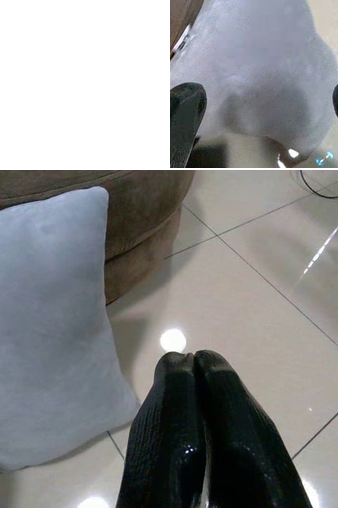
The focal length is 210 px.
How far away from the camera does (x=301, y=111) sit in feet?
0.953

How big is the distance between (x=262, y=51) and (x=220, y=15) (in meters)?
0.057

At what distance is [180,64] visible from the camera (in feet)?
0.647

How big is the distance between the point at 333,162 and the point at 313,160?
0.148 feet

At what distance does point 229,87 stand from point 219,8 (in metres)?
0.083

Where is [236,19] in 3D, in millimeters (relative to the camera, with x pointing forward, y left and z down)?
(214, 18, -66)

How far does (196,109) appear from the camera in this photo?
0.308 feet

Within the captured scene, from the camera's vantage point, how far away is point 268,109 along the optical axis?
0.790 feet

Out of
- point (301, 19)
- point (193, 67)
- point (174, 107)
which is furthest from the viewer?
point (301, 19)

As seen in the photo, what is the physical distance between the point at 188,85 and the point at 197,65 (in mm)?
105

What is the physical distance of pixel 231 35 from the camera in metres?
0.209

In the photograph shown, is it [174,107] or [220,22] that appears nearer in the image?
[174,107]

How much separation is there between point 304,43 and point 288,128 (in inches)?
4.62

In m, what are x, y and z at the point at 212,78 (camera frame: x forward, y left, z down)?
(0.199, 0.039, -0.005)

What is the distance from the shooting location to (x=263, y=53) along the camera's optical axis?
0.733 ft

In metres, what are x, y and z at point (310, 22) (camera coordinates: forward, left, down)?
(0.287, -0.078, -0.085)

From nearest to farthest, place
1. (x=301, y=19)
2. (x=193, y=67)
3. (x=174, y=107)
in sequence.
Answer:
(x=174, y=107) → (x=193, y=67) → (x=301, y=19)

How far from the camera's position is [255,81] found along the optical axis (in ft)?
0.719

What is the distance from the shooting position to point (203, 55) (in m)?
0.199

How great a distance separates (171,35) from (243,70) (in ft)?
0.289

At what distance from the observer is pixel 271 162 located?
1.716ft

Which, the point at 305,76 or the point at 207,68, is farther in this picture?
the point at 305,76

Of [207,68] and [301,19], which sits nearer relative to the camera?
[207,68]
